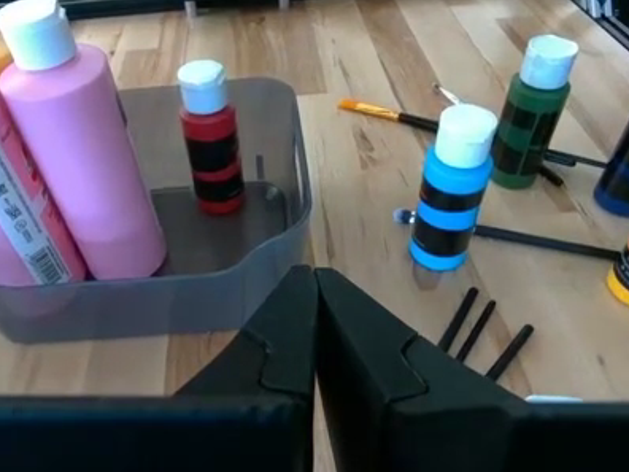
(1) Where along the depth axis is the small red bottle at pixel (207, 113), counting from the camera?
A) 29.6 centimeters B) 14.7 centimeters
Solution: A
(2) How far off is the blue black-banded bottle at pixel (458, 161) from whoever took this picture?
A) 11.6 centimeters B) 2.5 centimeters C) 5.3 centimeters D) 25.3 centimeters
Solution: D
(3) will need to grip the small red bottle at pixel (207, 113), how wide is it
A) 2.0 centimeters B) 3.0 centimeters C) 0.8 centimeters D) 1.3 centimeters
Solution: B
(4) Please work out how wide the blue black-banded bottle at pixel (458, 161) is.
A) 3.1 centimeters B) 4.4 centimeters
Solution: A
